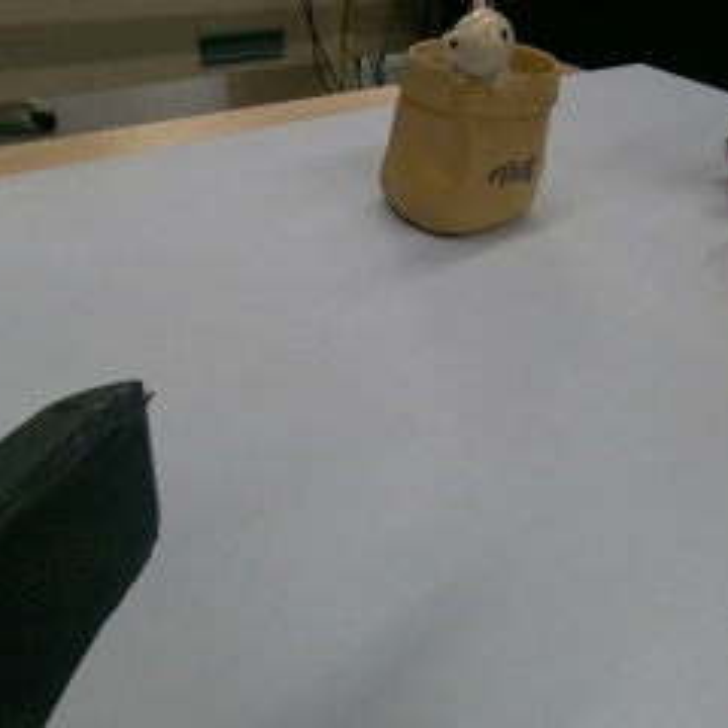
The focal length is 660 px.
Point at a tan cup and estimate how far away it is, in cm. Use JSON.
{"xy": [462, 168], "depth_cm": 30.9}
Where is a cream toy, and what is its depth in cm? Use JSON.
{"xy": [480, 37], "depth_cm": 27.0}
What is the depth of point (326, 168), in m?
0.388
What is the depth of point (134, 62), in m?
1.349
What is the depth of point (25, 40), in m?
1.207
